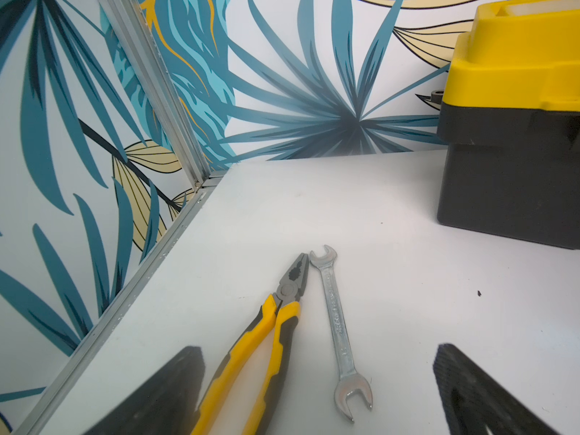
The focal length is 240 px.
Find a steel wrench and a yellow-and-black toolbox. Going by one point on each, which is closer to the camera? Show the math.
Steel wrench: pixel (333, 313), depth ≈ 21.6 cm
Yellow-and-black toolbox: pixel (554, 169), depth ≈ 19.5 cm
Comparison: 19.5 < 21.6
Closer: yellow-and-black toolbox
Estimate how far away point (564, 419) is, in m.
0.150
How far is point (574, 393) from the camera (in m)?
0.159
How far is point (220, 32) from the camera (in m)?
0.357
